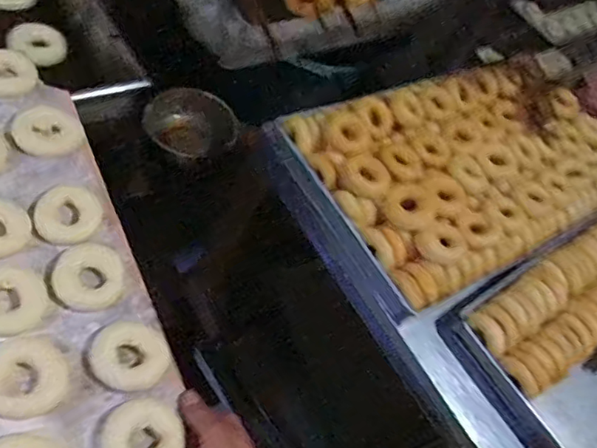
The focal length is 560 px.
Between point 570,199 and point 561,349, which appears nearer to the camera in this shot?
point 561,349

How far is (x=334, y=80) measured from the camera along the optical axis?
1151 millimetres

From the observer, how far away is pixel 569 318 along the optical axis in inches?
34.40

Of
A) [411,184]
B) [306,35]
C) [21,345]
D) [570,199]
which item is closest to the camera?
[21,345]

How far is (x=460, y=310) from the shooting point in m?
0.805

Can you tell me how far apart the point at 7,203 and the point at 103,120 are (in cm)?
61.0

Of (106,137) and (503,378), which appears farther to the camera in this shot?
(106,137)

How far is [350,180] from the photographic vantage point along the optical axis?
83.8 centimetres

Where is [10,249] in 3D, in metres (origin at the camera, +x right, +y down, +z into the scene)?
(-0.284, 0.025, 0.552)

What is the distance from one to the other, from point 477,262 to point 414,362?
17.6cm

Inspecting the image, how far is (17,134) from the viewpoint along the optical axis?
62.3 cm

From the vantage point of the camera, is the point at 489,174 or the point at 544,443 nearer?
the point at 544,443

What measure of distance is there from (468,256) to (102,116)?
0.766 meters

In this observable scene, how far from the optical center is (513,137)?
101.5 cm

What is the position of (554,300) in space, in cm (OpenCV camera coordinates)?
(39.6, 11.8, 87.9)

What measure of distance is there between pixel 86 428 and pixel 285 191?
1.706 feet

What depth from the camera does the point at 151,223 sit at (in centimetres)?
122.2

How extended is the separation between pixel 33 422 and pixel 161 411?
0.107 m

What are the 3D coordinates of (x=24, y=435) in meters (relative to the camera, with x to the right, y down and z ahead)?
(-0.232, 0.179, 0.473)

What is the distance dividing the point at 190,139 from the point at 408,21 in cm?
59.8

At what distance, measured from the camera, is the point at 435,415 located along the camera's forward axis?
2.673ft

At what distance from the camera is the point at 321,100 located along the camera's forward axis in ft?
3.954

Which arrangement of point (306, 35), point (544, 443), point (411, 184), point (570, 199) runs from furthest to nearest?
1. point (306, 35)
2. point (570, 199)
3. point (411, 184)
4. point (544, 443)
